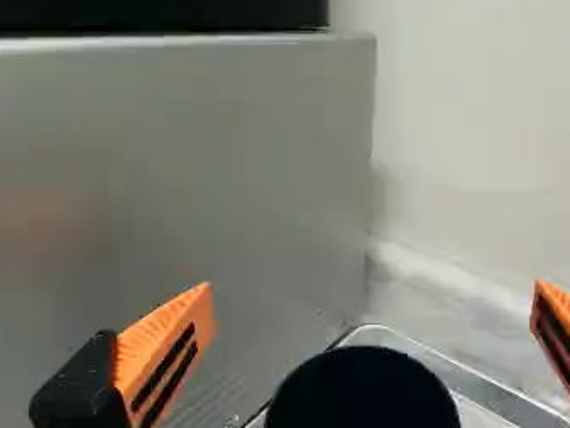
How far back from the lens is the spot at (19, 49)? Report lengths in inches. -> 6.8 inches
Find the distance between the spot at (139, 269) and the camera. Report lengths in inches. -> 9.2 inches
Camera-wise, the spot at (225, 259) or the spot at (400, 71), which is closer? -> the spot at (225, 259)
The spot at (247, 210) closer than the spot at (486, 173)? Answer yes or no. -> yes
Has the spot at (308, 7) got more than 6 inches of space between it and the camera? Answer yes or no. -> yes
